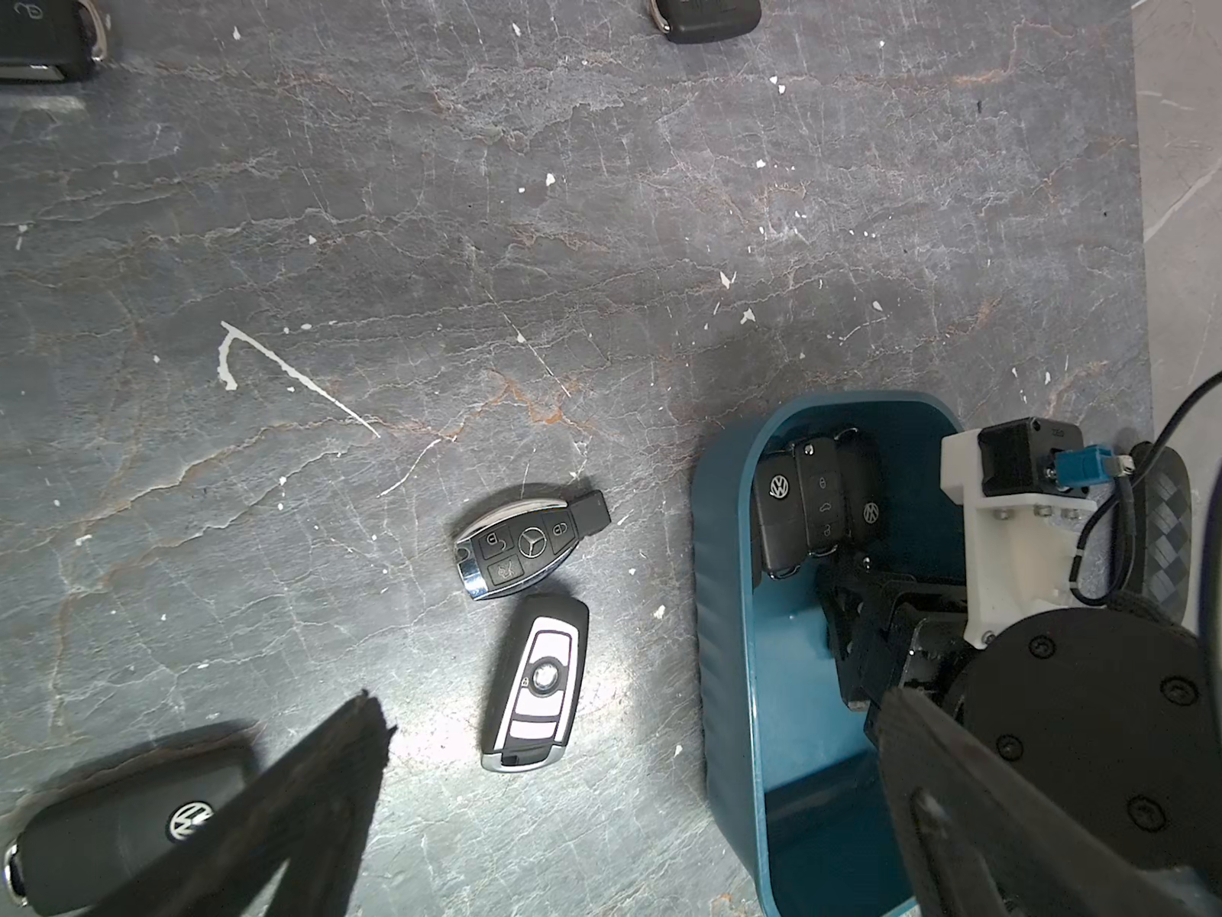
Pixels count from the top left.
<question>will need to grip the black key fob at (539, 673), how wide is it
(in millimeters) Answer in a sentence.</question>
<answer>The estimated width of the black key fob at (539, 673) is 39 mm.</answer>
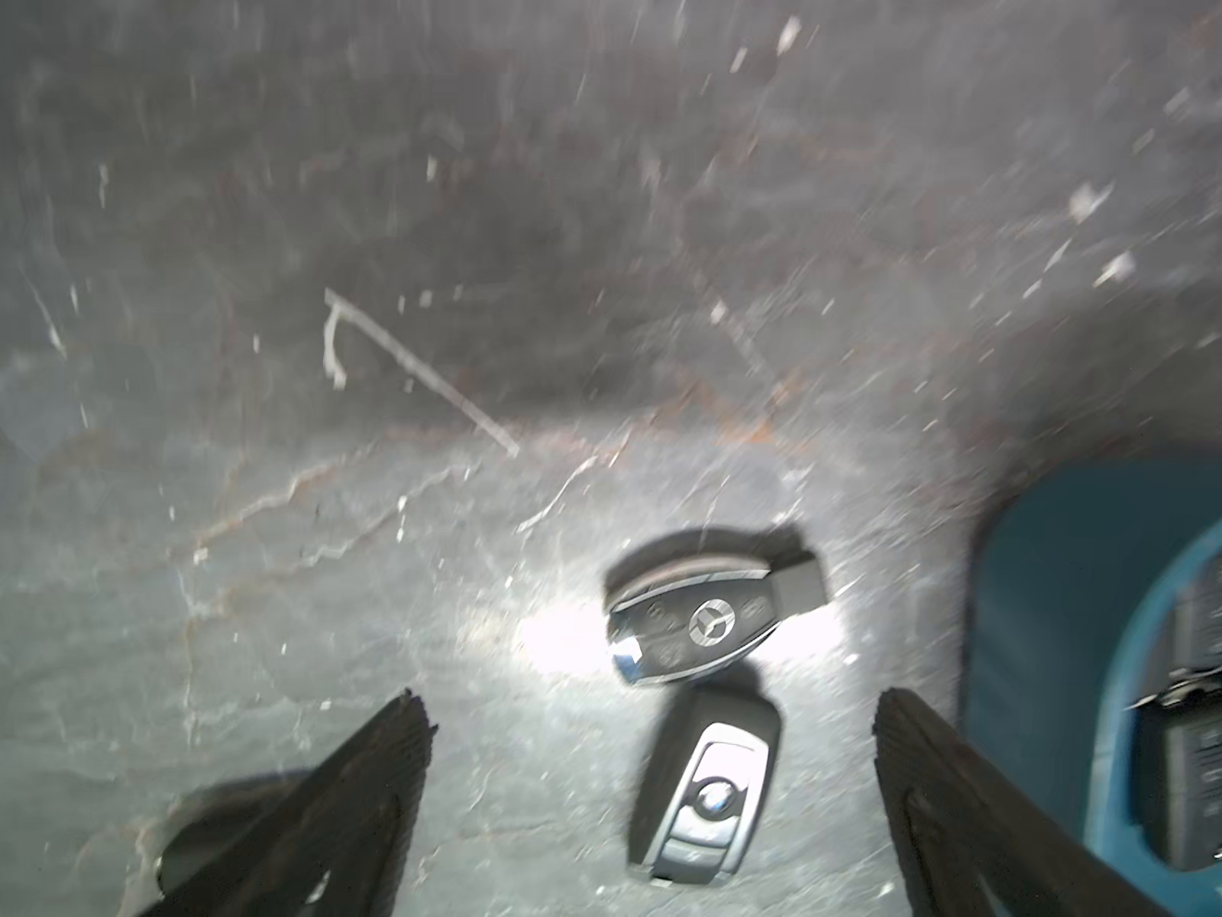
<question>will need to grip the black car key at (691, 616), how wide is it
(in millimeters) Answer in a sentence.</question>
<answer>The estimated width of the black car key at (691, 616) is 34 mm.</answer>
